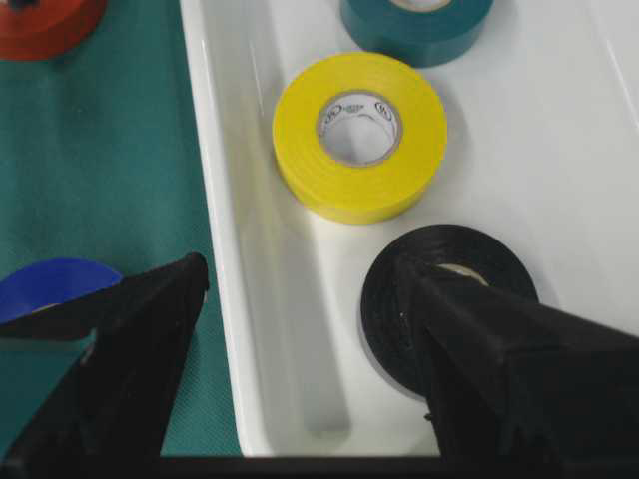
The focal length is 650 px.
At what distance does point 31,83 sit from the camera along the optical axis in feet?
0.998

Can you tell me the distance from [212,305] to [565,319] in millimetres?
188

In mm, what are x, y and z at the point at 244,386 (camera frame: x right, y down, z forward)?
(-23, 46, 216)

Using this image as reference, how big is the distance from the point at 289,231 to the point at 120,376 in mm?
182

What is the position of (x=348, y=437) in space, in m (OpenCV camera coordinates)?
(0.013, 0.073, 0.251)

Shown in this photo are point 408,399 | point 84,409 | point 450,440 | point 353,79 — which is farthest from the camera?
point 353,79

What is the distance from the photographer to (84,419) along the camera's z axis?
8.9 cm

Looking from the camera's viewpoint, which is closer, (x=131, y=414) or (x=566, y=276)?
(x=131, y=414)

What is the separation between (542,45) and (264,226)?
0.533 ft

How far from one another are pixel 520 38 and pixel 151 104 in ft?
0.589

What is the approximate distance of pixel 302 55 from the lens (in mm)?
309

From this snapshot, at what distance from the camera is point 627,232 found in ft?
0.931

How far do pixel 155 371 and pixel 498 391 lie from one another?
0.220 feet

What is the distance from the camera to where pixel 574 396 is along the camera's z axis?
80 mm

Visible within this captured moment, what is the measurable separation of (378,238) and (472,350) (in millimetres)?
180

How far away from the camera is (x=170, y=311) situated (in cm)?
12.6

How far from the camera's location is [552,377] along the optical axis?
8.2 cm

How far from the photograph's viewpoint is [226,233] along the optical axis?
23.2 cm

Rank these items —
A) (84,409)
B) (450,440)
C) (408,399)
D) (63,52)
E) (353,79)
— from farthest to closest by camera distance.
(63,52) > (353,79) > (408,399) > (450,440) > (84,409)

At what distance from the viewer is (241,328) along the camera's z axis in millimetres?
222

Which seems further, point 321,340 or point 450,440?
point 321,340

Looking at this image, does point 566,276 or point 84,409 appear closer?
point 84,409

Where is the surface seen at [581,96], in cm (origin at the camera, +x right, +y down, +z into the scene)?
(12.5, -7.1, 30.4)
